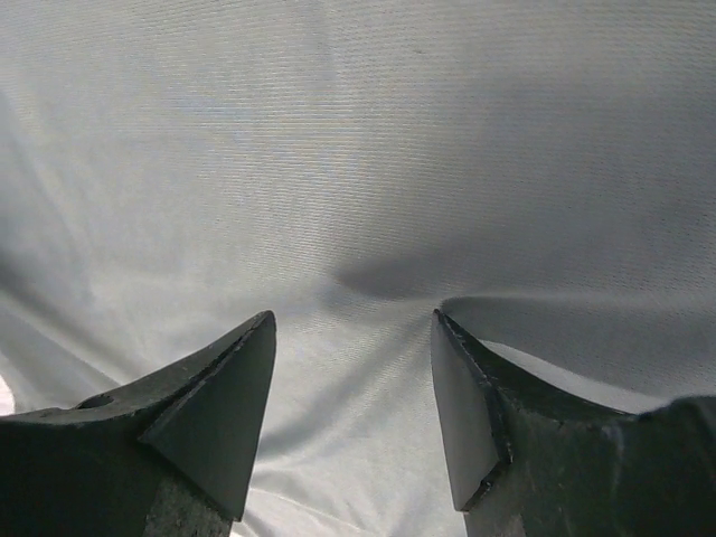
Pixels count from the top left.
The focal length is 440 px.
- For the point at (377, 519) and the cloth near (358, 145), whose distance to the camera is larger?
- The point at (377, 519).
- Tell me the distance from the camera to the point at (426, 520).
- Approx. 9.0 in.
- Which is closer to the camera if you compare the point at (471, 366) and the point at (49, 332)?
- The point at (471, 366).
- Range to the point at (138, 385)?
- Approx. 3.4 in.
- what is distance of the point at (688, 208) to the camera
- Approx. 4.0 in.
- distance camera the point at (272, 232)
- Approx. 6.5 in.
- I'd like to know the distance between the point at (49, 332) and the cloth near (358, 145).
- Approx. 12.3 in.
